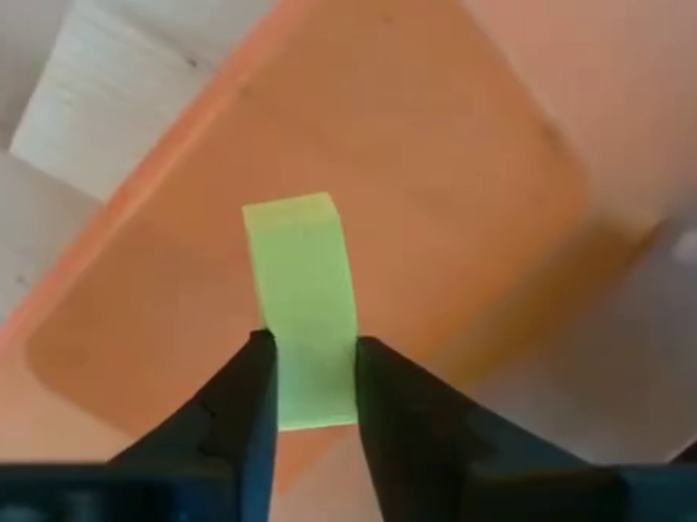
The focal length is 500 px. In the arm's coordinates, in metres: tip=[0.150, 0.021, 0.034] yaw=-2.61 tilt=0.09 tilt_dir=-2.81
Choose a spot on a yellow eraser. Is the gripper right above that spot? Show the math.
Yellow eraser: pixel (299, 271)
Going straight down, the gripper lands at: (325, 350)
Gap right in the image ≈ -0.007 m
Gap up in the image ≈ 0.020 m
Image right, in the arm's axes = (cos(yaw), sin(yaw)) = (cos(-2.61), sin(-2.61)) = (-0.862, -0.507)
Image up, in the arm's axes = (-sin(yaw), cos(yaw)) = (0.507, -0.862)
Move = gap right × image right + gap up × image up = -0.007 × (-0.862, -0.507) + 0.020 × (0.507, -0.862) = (0.016, -0.014) m
New position = tip + move = (0.150, 0.021) + (0.016, -0.014) = (0.166, 0.007) m
Length of the move = √(0.016² + (-0.014)²) = 0.021 m
Lined up (within 0.02 m)? 0.021 ≥ 0.02, so no
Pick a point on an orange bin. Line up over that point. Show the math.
Orange bin: pixel (433, 193)
Going straight down, the gripper lands at: (325, 350)
Gap right in the image ≈ 0.044 m
Gap up in the image ≈ 0.020 m
Image right, in the arm's axes = (cos(yaw), sin(yaw)) = (cos(-2.61), sin(-2.61)) = (-0.862, -0.507)
Image up, in the arm's axes = (-sin(yaw), cos(yaw)) = (0.507, -0.862)
Move = gap right × image right + gap up × image up = 0.044 × (-0.862, -0.507) + 0.020 × (0.507, -0.862) = (-0.028, -0.040) m
New position = tip + move = (0.150, 0.021) + (-0.028, -0.040) = (0.122, -0.019) m
Length of the move = √((-0.028)² + (-0.040)²) = 0.049 m
Lined up before the move (within 0.02 m)? 0.049 ≥ 0.02, so no
